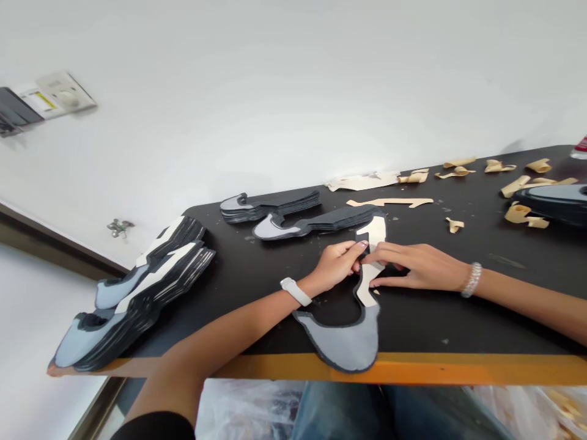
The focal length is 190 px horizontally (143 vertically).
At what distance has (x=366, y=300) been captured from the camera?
0.288 metres

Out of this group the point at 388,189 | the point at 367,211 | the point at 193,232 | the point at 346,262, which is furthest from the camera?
the point at 388,189

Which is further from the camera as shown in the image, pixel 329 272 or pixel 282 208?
pixel 282 208

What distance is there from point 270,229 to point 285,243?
0.056m

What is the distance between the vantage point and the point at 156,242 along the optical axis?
438mm

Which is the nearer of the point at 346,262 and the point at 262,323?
the point at 262,323

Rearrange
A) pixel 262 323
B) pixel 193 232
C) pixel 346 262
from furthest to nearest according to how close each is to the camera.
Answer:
pixel 193 232
pixel 346 262
pixel 262 323

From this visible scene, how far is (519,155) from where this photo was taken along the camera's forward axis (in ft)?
2.007

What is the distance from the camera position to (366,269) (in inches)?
12.50

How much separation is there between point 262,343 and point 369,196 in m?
0.500

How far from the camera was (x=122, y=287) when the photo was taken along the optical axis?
361 millimetres

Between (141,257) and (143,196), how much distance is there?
0.580m

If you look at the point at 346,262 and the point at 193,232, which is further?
the point at 193,232

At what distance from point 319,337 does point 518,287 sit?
259 mm

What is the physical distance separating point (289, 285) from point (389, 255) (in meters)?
0.154

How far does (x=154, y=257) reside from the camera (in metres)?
0.411

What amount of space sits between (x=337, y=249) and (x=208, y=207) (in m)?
0.605

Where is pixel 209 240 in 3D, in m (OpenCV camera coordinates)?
(-0.241, 0.079, 0.548)

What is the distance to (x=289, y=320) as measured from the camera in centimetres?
30.2

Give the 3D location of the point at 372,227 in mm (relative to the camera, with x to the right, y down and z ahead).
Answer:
(137, 17, 349)

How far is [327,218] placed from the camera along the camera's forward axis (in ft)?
1.511

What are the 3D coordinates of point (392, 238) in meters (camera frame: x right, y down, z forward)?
(0.200, 0.050, 0.403)

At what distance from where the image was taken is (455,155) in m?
0.635
